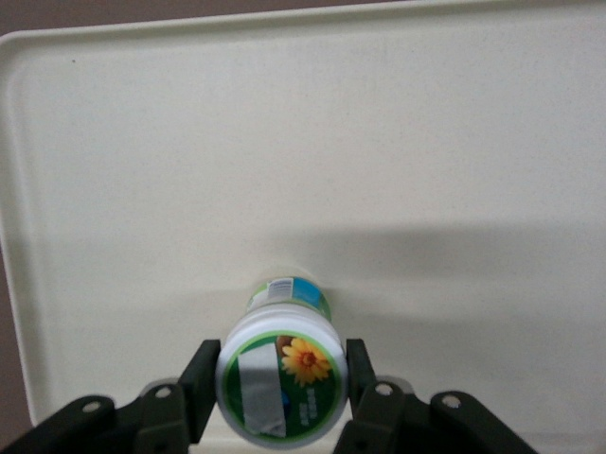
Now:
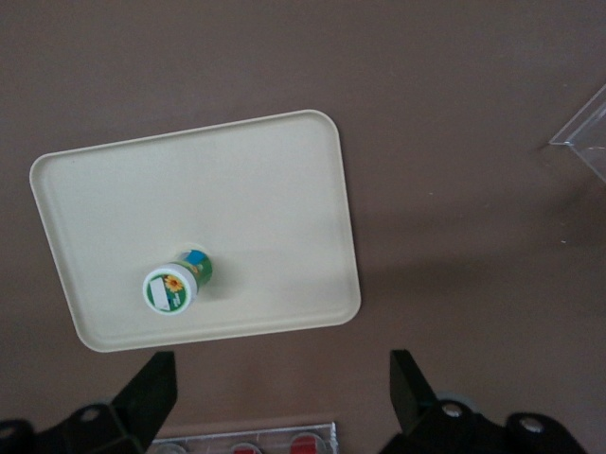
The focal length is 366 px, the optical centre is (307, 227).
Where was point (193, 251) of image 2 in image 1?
[295, 279]
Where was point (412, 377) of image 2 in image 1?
on the gripper
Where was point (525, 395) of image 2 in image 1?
out of view
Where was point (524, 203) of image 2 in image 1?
out of view
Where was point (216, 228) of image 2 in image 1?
[354, 236]
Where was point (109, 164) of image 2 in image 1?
[148, 73]
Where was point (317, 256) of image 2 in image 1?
[560, 321]
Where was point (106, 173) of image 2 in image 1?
[139, 93]
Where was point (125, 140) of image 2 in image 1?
[191, 25]
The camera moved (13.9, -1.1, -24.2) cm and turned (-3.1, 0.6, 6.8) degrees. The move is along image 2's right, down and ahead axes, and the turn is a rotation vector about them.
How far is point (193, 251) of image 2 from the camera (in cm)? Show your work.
Same point in image 1: (295, 279)
Lens distortion: small
Without the rotation = (295, 279) rotated by (3.1, -0.6, -6.8) degrees = (296, 260)
Disparity in x = 296 - 193 = 103 px
Pixels from centre = 296 - 307 = -11 px
Depth = (focal length · move right - pixels from centre · move ahead) / disparity = (366 · 13.9 - (-11) · (-24.2)) / 103 = (5087.4 - 266.2) / 103 = 4821.2 / 103 = 46.8 cm
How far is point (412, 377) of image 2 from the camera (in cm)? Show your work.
Same point in image 1: it moves with the camera, so can't triangulate
Estimated depth ≈ 11.3 cm
